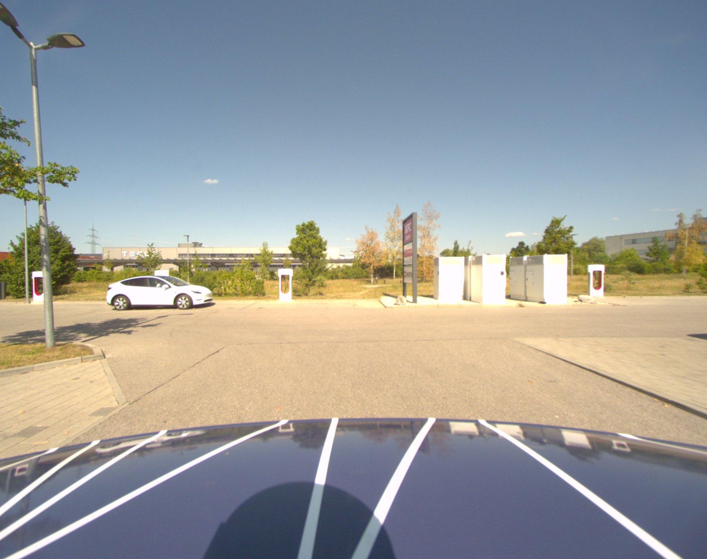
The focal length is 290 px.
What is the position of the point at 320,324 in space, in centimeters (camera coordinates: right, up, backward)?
(-113, -149, -946)

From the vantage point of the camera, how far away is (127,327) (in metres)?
8.78

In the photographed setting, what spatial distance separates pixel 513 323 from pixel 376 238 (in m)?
24.1

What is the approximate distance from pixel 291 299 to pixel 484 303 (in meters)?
9.63

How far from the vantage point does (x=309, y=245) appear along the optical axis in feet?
67.9

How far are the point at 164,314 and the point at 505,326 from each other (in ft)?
43.5

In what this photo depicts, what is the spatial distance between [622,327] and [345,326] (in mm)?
7764

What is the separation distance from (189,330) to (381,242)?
2564 cm

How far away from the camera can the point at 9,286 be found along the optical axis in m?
17.3

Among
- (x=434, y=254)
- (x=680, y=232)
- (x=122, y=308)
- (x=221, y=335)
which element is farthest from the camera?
(x=680, y=232)

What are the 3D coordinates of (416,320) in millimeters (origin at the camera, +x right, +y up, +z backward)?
(2115, -1393, -9916)

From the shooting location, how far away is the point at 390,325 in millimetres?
9036

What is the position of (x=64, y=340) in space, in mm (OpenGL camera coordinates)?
(-7543, -1580, -6992)

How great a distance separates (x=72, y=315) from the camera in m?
11.8

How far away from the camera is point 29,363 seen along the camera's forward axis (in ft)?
16.0

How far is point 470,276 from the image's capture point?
589 inches

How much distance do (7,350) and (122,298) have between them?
7.98 meters

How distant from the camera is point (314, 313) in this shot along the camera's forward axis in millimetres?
12142

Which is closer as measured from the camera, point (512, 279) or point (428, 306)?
point (428, 306)

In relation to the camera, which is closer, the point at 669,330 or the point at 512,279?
the point at 669,330

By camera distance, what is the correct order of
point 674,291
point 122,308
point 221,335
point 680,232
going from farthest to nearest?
point 680,232 > point 674,291 > point 122,308 > point 221,335

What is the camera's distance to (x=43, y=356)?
17.0 ft

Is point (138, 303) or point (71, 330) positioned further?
point (138, 303)
